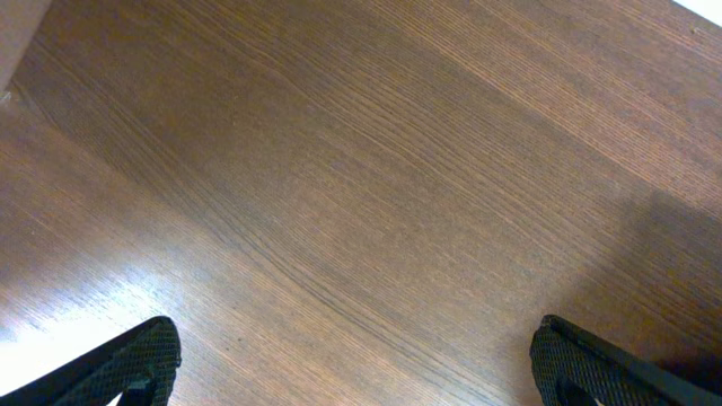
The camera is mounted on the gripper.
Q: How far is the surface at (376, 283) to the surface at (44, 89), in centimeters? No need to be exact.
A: 42 centimetres
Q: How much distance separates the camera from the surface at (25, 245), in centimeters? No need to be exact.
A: 40 centimetres
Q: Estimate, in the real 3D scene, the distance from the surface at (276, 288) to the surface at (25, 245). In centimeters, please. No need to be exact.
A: 29 centimetres
